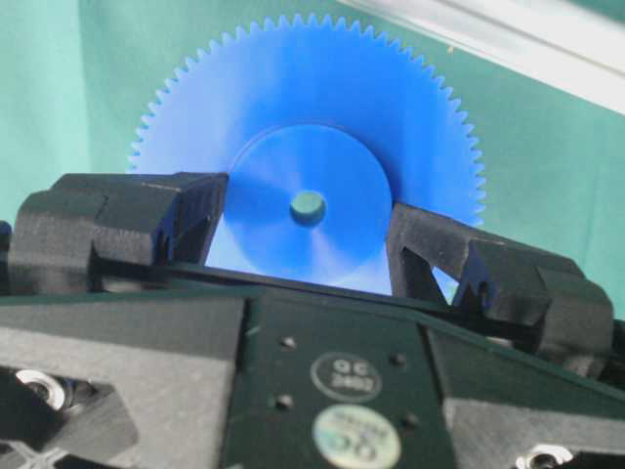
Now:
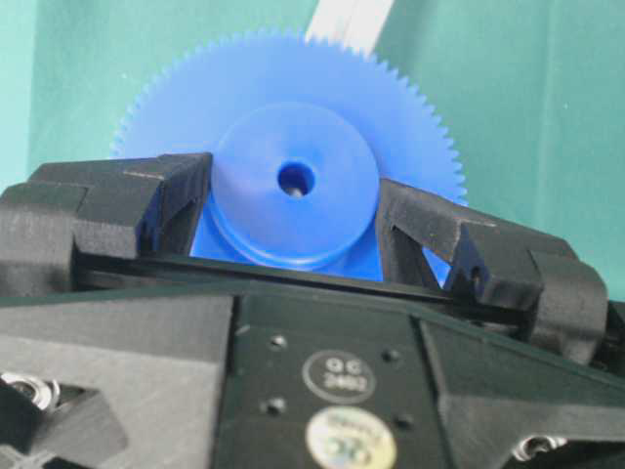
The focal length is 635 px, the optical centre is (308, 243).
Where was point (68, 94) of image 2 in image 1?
out of view
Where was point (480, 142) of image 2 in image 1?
out of view
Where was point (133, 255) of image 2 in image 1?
moved
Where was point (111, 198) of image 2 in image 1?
moved
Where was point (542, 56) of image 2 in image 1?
out of view
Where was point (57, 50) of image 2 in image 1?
out of view
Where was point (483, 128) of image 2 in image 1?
out of view
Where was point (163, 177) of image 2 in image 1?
moved
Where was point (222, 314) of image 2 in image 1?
moved
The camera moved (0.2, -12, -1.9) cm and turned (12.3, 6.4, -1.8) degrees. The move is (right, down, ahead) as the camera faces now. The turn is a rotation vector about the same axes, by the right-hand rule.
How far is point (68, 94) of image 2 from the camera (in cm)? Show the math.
In image 1: out of view, so can't triangulate
Depth ≈ 27.9 cm
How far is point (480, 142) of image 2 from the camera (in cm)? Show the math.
In image 1: out of view, so can't triangulate
Depth ≈ 31.1 cm
